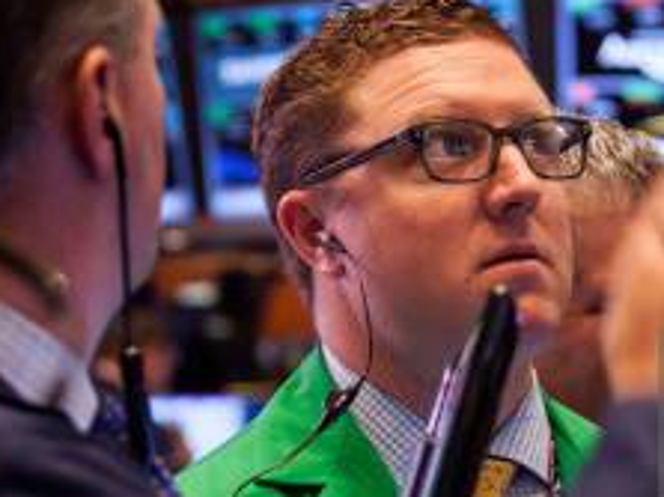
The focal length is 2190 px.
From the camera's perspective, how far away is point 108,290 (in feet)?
5.00

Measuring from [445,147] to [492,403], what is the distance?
0.67 m

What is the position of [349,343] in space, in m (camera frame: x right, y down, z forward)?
(0.02, 0.10, 2.32)

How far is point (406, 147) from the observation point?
2.23m

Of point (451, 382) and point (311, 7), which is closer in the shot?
point (451, 382)

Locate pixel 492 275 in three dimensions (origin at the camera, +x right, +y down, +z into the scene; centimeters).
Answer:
(16, 3, 217)

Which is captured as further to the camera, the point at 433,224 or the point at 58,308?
the point at 433,224

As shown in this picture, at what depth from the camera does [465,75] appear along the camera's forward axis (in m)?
2.26

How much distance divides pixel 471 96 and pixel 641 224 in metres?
0.90

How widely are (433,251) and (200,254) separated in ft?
14.9

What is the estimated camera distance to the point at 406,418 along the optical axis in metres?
2.27

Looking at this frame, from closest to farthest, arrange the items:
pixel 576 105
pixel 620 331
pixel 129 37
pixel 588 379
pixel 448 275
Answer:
pixel 620 331 → pixel 129 37 → pixel 448 275 → pixel 588 379 → pixel 576 105

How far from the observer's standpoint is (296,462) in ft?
7.29

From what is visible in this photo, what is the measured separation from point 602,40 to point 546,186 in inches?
142

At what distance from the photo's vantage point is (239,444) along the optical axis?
2.31 m

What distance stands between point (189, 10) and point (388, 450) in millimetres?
4008

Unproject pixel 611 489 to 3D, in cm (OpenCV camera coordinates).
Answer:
(17, 14, 129)

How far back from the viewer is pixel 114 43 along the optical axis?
154 cm

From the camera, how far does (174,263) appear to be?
7216 mm

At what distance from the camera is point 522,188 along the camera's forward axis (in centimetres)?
219

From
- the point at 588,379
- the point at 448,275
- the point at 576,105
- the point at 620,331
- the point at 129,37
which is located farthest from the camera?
the point at 576,105

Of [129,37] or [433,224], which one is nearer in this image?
[129,37]

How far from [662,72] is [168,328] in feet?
6.03
